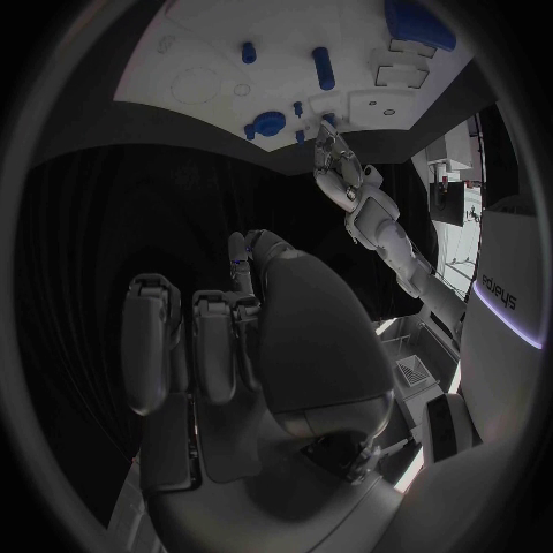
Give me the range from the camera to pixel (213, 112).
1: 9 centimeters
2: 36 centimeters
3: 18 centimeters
3
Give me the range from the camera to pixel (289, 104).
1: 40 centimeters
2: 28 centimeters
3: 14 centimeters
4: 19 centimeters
4
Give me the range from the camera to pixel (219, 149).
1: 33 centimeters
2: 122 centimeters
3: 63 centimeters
1
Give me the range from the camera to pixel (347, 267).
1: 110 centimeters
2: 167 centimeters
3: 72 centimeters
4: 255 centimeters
1
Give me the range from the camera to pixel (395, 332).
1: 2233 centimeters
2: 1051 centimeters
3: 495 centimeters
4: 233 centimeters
4
